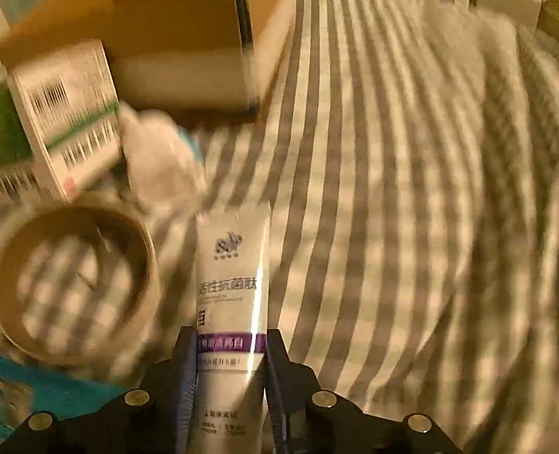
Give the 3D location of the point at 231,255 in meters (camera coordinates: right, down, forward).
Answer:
(-0.017, 0.010, 0.110)

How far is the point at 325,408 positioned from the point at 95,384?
0.095 metres

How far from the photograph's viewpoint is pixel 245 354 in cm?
9.7

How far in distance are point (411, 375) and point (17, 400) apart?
171 mm

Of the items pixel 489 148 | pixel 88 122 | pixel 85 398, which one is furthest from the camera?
pixel 489 148

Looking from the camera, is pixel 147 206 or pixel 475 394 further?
pixel 147 206

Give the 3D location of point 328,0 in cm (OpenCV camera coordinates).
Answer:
(7.1, -27.5, 31.8)

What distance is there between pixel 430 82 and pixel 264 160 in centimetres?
16.4

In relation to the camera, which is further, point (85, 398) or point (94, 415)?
point (85, 398)

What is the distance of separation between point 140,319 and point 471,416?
0.153 m

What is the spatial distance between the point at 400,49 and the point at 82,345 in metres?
0.343

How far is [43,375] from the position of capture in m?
0.094

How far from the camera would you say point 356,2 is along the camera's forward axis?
318 mm

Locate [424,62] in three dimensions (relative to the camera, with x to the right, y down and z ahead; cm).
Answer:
(14.0, -15.4, 25.1)

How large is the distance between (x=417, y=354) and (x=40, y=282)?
18.7 cm

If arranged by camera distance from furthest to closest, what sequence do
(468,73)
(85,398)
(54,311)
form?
1. (468,73)
2. (54,311)
3. (85,398)

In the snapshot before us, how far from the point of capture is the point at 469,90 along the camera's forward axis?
0.223 meters

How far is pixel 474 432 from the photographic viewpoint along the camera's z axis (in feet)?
0.319

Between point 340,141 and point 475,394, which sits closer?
point 475,394

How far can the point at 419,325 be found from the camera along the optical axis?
0.137m

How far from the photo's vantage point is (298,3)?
1.033ft

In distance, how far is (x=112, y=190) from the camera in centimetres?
17.7

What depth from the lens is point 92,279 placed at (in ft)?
0.439
